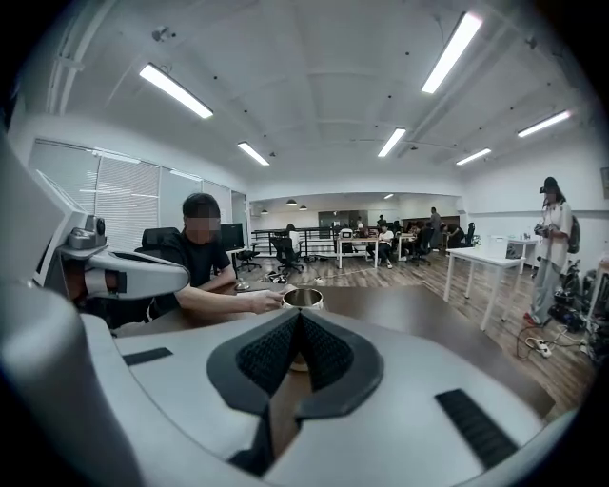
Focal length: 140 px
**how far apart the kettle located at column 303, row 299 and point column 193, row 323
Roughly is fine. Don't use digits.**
Forty-six centimetres

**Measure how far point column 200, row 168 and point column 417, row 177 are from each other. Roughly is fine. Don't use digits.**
Six hundred thirty-five centimetres

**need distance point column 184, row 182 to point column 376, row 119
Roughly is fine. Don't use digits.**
Four hundred fifty-five centimetres

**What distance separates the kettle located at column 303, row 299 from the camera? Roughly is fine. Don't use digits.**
Thirty-three centimetres

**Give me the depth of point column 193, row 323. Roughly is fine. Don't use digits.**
Forty-two centimetres

